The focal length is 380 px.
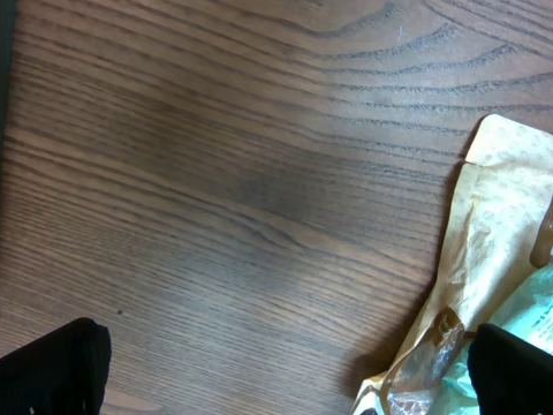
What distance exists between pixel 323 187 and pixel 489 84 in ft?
0.325

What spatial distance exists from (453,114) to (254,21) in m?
0.112

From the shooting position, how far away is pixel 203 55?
0.193m

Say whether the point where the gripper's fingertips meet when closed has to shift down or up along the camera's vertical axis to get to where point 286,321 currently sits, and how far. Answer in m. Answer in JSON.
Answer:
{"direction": "down", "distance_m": 0.037}

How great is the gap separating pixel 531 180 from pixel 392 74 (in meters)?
0.090

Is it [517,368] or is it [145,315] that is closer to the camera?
[517,368]

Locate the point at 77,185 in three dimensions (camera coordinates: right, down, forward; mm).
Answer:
(-115, -13, 218)

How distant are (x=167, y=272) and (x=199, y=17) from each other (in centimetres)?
14.5

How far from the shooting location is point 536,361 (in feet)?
0.234

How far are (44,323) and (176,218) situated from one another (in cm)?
12.2

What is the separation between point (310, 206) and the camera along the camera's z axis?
8.36 inches

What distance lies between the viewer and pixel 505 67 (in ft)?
0.603

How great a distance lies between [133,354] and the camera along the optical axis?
251mm

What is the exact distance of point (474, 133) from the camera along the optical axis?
194mm

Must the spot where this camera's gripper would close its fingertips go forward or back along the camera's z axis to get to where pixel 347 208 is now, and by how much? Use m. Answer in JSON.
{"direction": "forward", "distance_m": 0.116}

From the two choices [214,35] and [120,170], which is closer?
[214,35]

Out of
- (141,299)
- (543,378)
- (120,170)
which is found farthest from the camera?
(141,299)

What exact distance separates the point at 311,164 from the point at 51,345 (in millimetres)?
153

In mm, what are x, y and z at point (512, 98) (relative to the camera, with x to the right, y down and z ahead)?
(120, -56, 188)

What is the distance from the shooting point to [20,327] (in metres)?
0.251

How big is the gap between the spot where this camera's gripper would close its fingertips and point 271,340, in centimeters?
15.4

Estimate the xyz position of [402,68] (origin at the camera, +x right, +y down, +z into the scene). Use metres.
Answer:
(0.064, -0.070, 0.187)

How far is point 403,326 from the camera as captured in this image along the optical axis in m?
0.231

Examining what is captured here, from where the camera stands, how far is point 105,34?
0.193m

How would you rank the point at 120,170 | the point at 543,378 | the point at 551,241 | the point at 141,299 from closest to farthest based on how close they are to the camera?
the point at 543,378 < the point at 551,241 < the point at 120,170 < the point at 141,299

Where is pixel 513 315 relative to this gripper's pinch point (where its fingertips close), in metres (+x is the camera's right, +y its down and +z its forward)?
(0.108, 0.016, 0.074)

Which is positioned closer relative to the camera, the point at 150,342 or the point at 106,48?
the point at 106,48
